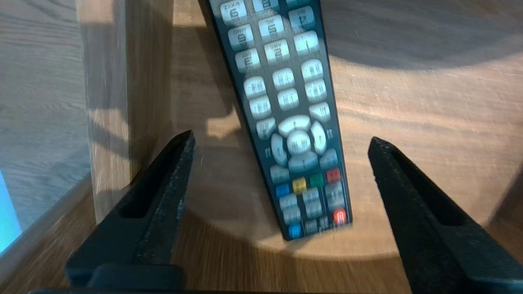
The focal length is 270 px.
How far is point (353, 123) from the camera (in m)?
0.166
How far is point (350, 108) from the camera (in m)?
0.162
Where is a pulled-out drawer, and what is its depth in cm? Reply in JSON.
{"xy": [408, 122], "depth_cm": 16.9}
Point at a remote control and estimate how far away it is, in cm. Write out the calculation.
Pixel: (286, 102)
Endpoints: (245, 121), (334, 96)
Size in pixels = sqrt((334 - 245)^2 + (121 - 96)^2) = 92 px
Actual size ≈ 5.0 cm
Distance = focal length * actual size / size in pixels = 270 * 5.0 / 92 = 14.7 cm
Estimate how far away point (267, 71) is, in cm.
13.5
